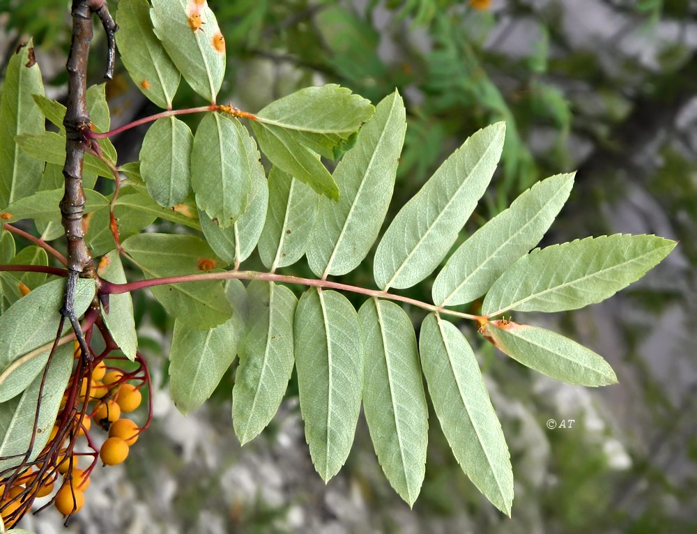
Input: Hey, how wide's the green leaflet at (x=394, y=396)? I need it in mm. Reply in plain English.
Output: The green leaflet at (x=394, y=396) is approximately 16 millimeters in width.
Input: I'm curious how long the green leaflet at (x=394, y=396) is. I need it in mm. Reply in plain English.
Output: The overall length of the green leaflet at (x=394, y=396) works out to 57 millimeters.
